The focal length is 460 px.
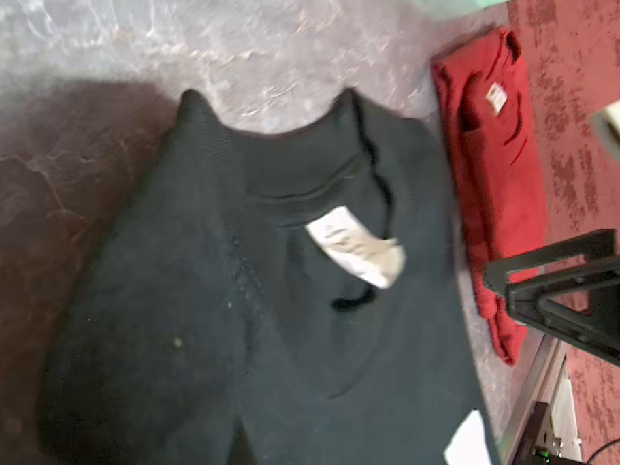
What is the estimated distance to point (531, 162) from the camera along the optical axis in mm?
546

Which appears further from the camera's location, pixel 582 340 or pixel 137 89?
pixel 582 340

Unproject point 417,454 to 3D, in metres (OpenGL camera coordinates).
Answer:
(0.046, -0.097, -0.256)

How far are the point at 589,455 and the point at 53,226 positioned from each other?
2.691 feet

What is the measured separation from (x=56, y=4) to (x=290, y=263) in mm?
115

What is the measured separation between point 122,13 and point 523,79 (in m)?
0.53

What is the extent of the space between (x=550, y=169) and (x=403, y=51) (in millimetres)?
478

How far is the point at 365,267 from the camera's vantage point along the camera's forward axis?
8.83 inches

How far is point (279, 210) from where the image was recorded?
17.5 centimetres

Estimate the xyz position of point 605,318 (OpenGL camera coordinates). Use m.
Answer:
(0.142, -0.037, -0.283)

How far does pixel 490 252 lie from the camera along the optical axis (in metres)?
0.40

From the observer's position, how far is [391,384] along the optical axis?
238mm

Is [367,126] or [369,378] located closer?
[369,378]

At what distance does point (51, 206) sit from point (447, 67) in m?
0.32

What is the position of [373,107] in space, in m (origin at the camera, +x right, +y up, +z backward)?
(0.031, 0.062, -0.250)

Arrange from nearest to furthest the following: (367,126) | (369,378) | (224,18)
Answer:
1. (224,18)
2. (369,378)
3. (367,126)

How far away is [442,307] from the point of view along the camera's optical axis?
1.035 feet

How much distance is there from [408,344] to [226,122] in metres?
0.15

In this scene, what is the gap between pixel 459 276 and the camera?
1.242ft

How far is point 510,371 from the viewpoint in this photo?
1.592 feet

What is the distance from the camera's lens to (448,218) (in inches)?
13.82

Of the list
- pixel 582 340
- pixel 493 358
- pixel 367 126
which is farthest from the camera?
pixel 493 358

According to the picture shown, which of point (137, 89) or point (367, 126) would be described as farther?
point (367, 126)
